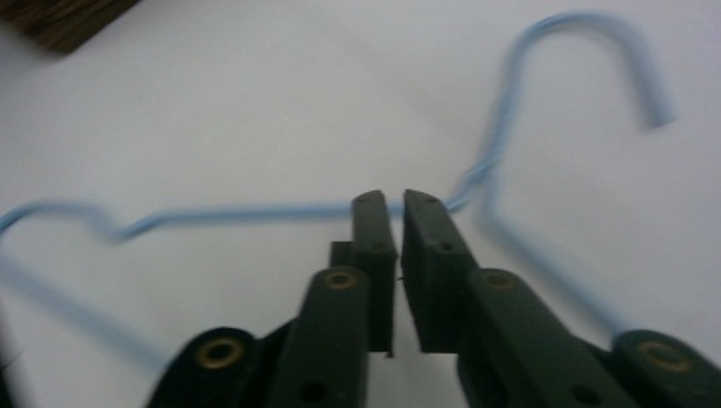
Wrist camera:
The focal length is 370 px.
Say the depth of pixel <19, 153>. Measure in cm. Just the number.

18.7

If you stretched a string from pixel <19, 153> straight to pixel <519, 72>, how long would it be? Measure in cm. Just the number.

24.5

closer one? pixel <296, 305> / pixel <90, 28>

pixel <296, 305>

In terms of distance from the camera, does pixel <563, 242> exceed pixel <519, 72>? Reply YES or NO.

NO

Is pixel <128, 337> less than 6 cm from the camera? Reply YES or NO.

NO

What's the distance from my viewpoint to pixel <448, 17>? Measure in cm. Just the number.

17.0

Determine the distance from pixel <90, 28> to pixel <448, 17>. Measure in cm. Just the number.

19.4

